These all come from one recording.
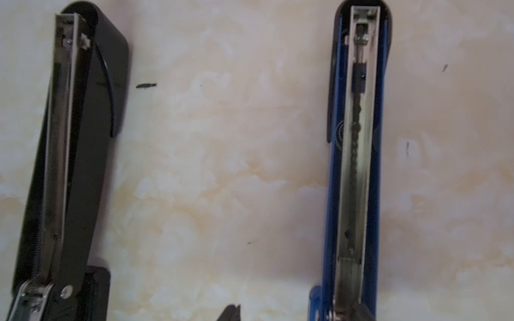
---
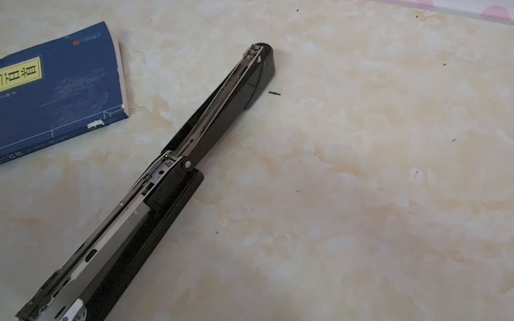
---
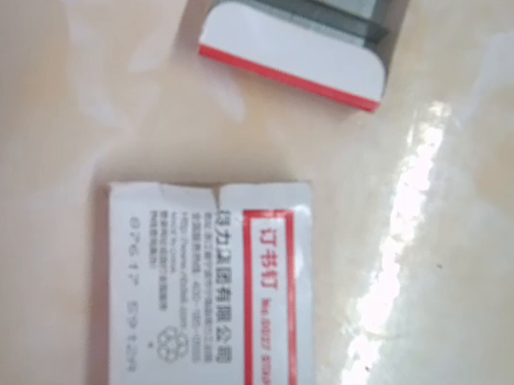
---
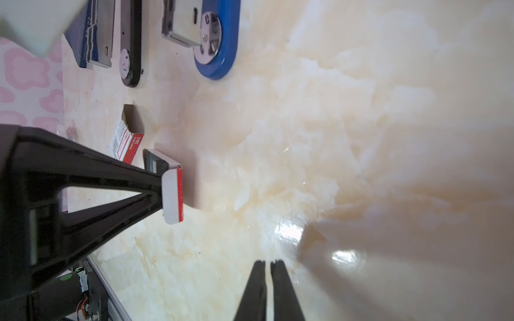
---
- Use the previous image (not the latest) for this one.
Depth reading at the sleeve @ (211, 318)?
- 9.0 cm
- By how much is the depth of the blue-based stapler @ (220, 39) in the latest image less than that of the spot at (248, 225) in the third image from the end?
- 13.8 cm
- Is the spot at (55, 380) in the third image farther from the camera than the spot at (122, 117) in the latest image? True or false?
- False
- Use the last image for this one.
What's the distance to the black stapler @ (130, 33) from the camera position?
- 21.4 cm
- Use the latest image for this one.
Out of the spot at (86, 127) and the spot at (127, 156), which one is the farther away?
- The spot at (86, 127)
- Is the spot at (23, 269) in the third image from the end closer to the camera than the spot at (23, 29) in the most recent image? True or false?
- False
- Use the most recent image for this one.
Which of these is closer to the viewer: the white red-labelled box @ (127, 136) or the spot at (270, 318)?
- The spot at (270, 318)
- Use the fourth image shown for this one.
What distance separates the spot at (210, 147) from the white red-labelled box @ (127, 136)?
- 12.8 cm
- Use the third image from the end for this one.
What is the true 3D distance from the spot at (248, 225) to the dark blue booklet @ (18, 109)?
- 27.8 cm
